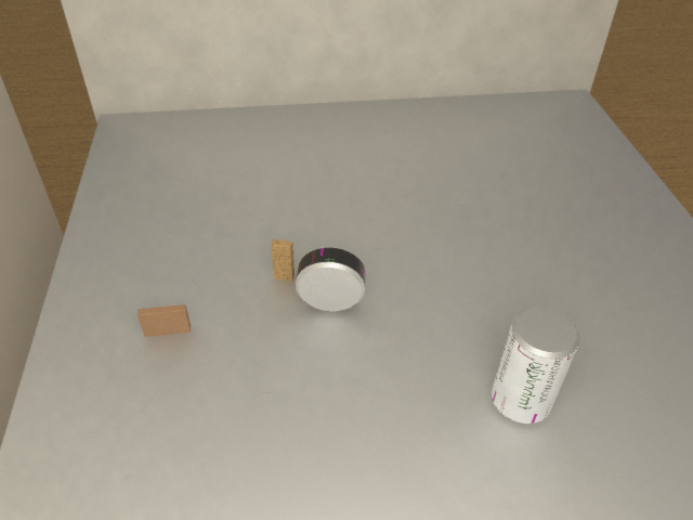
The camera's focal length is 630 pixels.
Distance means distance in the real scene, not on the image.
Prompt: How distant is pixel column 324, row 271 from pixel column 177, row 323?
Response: Around 18.7 centimetres

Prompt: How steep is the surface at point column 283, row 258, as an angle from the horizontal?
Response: Around 90 deg

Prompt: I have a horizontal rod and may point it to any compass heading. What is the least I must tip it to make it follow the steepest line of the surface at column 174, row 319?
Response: Around 90 deg

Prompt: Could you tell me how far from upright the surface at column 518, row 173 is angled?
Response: Around 90 deg

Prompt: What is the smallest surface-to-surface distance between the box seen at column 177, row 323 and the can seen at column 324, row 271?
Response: Around 13.2 centimetres

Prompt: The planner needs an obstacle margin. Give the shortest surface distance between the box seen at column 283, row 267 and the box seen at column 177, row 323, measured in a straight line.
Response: Around 12.6 centimetres

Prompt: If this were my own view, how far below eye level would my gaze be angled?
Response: Around 43 deg

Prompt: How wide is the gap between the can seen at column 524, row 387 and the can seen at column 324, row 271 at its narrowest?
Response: Around 18.2 centimetres

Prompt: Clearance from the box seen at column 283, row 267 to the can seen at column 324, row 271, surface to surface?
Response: Around 2.3 centimetres

